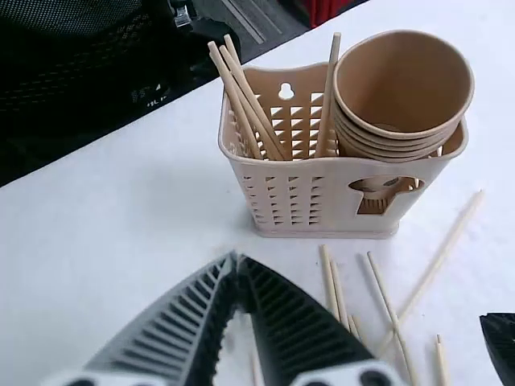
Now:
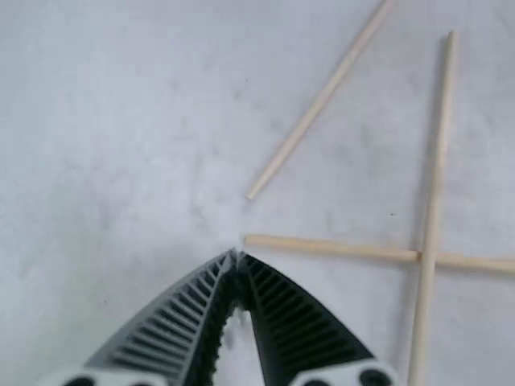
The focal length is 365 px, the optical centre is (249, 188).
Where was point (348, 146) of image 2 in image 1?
out of view
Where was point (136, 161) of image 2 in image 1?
out of view
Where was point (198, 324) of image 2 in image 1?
on the gripper
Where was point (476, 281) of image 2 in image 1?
out of view
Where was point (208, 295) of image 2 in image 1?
on the gripper
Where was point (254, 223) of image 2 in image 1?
out of view
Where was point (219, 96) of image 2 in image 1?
out of view
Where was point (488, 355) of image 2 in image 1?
out of view
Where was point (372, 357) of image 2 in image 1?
on the gripper
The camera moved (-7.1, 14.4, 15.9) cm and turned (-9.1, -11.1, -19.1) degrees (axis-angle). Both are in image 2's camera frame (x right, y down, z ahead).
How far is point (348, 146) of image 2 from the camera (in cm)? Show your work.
In image 1: out of view, so can't triangulate
Depth by eye ≈ 15.8 cm
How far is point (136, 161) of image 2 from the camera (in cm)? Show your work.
In image 1: out of view, so can't triangulate
Depth by eye ≈ 17.3 cm
